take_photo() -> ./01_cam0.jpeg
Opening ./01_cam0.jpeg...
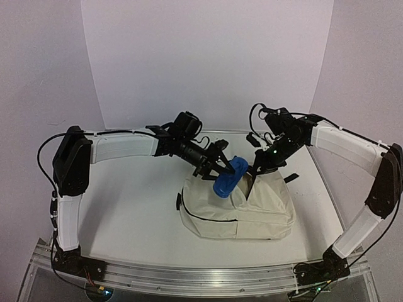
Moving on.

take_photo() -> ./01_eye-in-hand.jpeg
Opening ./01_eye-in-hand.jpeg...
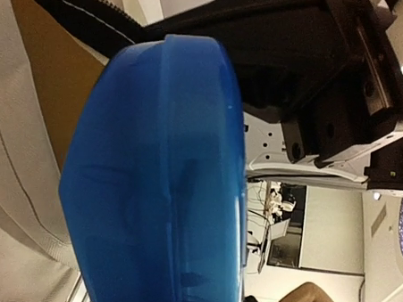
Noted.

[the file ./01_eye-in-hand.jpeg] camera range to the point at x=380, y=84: 10cm
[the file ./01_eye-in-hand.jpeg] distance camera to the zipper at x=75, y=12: 10cm
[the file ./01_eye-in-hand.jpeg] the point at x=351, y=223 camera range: 525cm
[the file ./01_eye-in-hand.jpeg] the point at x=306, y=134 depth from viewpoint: 14cm
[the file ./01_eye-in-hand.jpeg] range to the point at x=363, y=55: 10cm
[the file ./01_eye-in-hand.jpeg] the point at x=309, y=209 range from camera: 563cm
